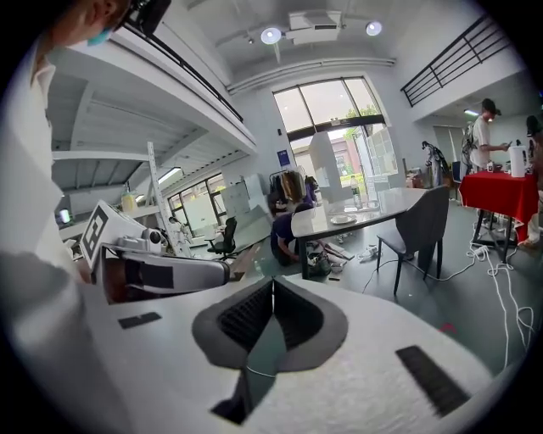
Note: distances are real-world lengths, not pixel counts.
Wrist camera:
Question: Straight-line distance, the spot at pixel column 301, row 125 to the spot at pixel column 382, row 152?
Answer: 2.49 meters

Question: depth of the spot at pixel column 186, row 136
Answer: 2.00 meters

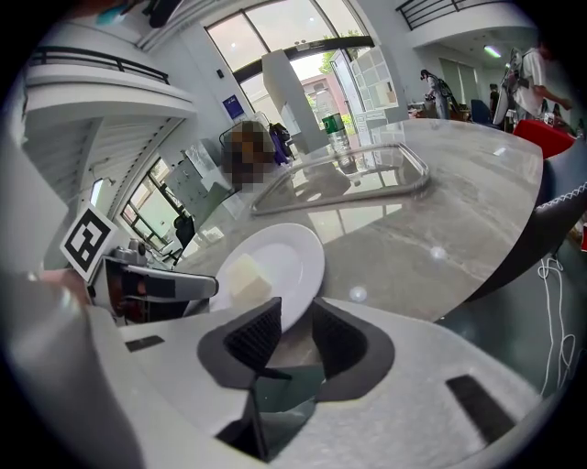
Question: Straight-line distance, the spot at pixel column 204, row 117 to the spot at pixel column 184, row 211?
Answer: 2.63 meters

Question: depth of the spot at pixel column 204, row 117
Answer: 2.09 meters

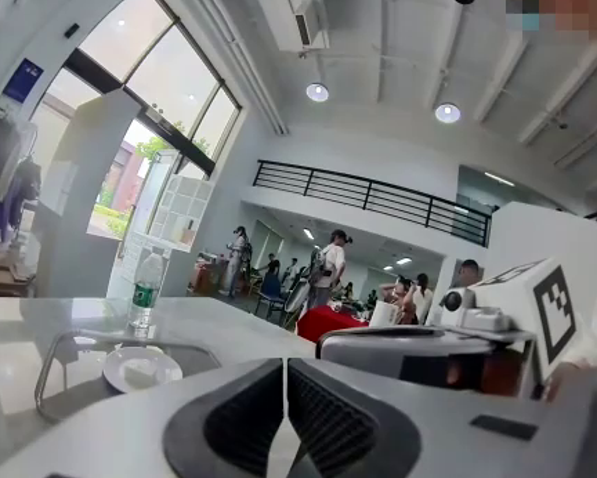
Question: Straight-line distance, the spot at pixel column 105, row 189 to the spot at pixel column 314, row 89?
Answer: 4.64 meters

Question: depth of the spot at pixel column 289, row 60
Answer: 4.38 meters

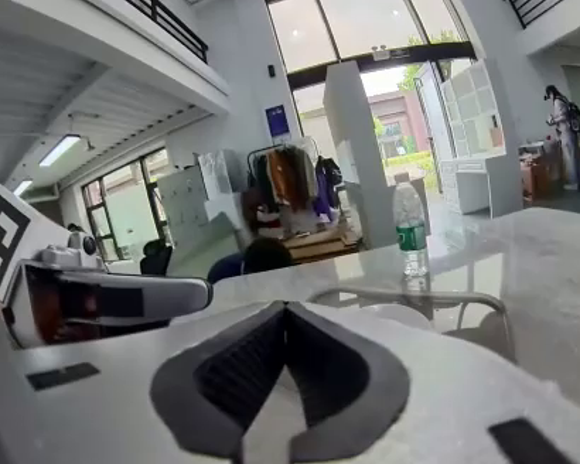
Question: Straight-line distance, the spot at pixel column 324, row 147 to the spot at pixel column 480, row 173?
Answer: 2.24 meters

Question: depth of the spot at pixel column 416, row 140
Answer: 3.37 meters

